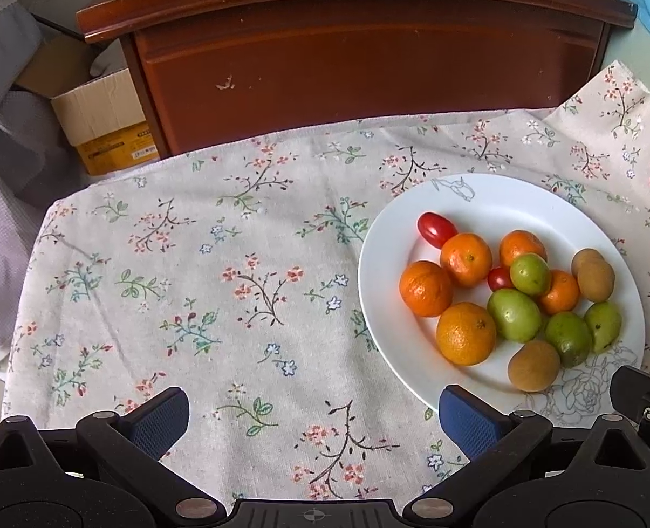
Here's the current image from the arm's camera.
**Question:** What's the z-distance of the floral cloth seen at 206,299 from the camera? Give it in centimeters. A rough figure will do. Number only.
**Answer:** 25

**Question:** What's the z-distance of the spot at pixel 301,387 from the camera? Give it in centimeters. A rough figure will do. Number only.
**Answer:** 22

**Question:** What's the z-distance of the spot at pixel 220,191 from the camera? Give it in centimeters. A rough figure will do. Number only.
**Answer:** 32

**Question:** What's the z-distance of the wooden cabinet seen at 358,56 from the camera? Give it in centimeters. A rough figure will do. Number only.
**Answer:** 30

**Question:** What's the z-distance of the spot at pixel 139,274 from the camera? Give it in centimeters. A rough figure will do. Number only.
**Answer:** 27

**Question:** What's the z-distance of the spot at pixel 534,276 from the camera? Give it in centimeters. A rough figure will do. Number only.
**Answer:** 21

